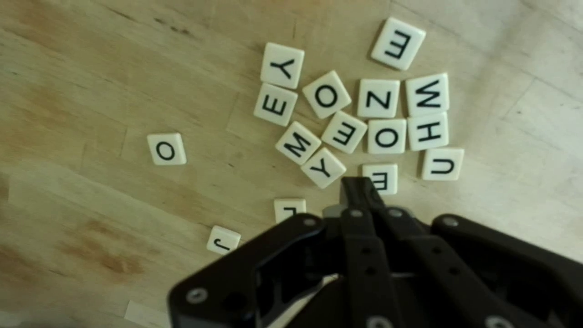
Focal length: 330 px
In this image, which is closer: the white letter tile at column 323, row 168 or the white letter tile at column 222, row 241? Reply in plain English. For the white letter tile at column 323, row 168 versus the white letter tile at column 222, row 241, closer to the camera is the white letter tile at column 323, row 168.
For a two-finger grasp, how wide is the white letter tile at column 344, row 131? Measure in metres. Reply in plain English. To fit around the white letter tile at column 344, row 131, the fingers should spread 0.018 m.
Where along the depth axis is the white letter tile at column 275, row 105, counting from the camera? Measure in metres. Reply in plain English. The white letter tile at column 275, row 105 lies at roughly 0.171 m from the camera.
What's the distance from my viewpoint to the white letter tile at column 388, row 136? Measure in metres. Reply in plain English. The depth of the white letter tile at column 388, row 136 is 0.172 m.
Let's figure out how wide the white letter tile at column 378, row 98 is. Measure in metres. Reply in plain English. The white letter tile at column 378, row 98 is approximately 0.019 m in width.
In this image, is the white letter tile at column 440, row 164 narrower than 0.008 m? No.
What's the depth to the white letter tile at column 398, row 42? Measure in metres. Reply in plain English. The white letter tile at column 398, row 42 has a depth from the camera of 0.153 m.
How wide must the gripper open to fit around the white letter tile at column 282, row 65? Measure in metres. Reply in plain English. Measured across, the white letter tile at column 282, row 65 comes to 0.019 m.
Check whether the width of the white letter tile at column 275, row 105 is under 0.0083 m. No.
